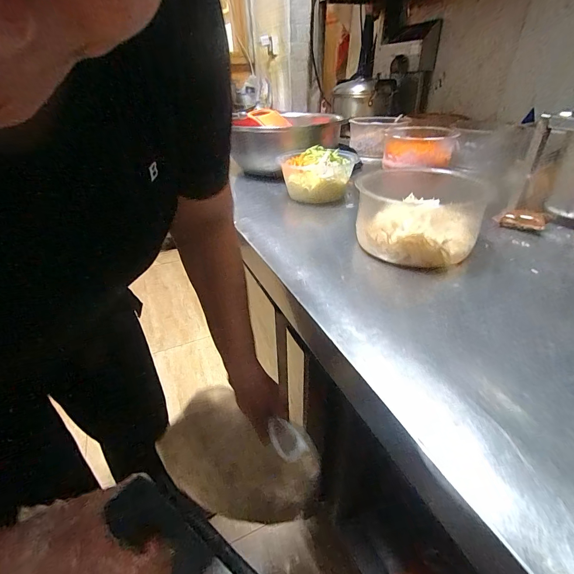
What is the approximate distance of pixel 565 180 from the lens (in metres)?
0.506

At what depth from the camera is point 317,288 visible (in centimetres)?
39.8

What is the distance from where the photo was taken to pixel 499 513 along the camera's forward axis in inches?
7.73

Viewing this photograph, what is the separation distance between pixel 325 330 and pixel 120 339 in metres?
0.398

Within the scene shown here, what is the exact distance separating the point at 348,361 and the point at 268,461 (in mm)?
276

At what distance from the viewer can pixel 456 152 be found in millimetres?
805

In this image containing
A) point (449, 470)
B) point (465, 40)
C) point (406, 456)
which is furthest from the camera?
point (465, 40)

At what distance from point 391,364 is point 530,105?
875 mm

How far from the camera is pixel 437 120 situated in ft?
3.383

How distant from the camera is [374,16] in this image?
1.122 metres

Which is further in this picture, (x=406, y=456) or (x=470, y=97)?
(x=470, y=97)

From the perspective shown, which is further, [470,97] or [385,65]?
[385,65]

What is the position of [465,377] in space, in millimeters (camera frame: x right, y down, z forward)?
(153, 77, 277)

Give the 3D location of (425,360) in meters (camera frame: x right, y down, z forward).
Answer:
(0.127, 0.067, 0.296)

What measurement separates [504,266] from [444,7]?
0.961 m

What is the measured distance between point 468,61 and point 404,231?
84.7 cm

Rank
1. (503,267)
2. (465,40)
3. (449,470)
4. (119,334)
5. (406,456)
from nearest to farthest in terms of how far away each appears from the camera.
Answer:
(449,470) → (406,456) → (503,267) → (119,334) → (465,40)

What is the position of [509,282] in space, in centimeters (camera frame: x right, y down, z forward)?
(27.5, -0.5, 40.0)

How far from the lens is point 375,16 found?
1.118 meters

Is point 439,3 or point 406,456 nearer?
point 406,456

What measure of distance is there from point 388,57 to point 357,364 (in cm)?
119.8

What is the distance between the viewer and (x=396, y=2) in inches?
41.27

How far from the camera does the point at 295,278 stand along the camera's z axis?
41.8 centimetres
